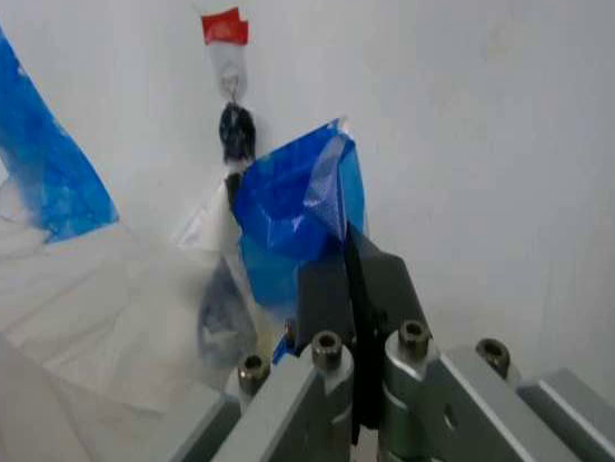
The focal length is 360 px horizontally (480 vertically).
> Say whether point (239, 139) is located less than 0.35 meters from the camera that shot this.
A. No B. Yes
A
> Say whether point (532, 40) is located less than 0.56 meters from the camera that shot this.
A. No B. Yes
B
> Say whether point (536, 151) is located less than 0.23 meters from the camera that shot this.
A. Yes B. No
B
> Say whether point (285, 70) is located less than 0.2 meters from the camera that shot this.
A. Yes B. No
B
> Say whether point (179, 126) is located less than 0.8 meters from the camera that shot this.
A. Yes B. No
A
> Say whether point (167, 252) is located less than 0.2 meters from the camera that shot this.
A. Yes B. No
B
